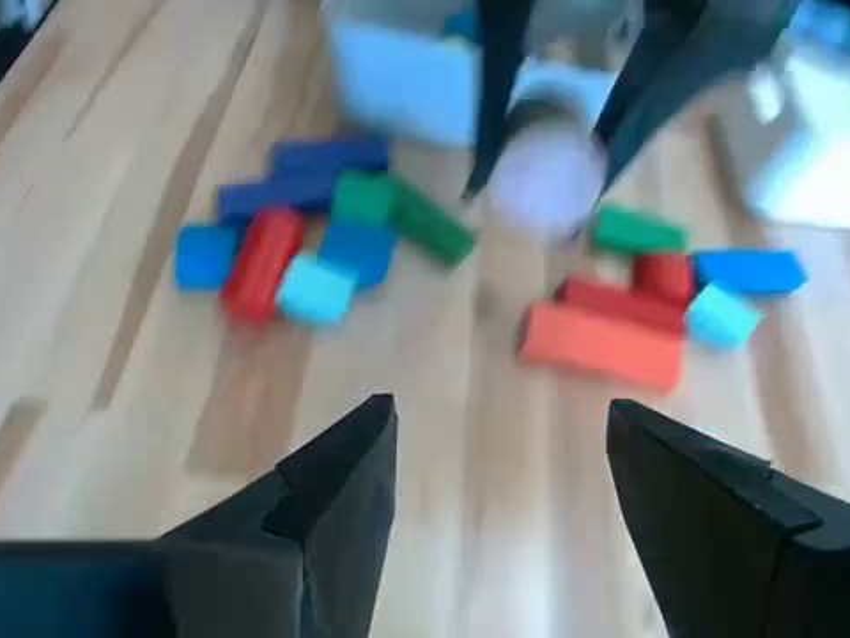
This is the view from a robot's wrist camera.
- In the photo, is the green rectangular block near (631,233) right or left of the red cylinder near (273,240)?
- Right
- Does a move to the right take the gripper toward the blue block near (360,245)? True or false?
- False
